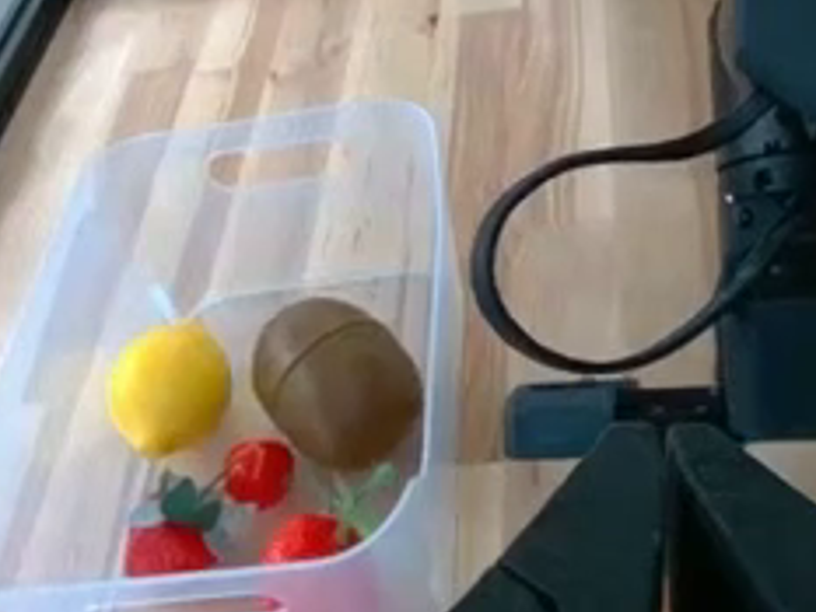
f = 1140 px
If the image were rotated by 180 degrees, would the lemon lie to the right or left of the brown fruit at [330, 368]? Right
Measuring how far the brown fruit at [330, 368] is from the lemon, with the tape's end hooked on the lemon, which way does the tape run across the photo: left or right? Right
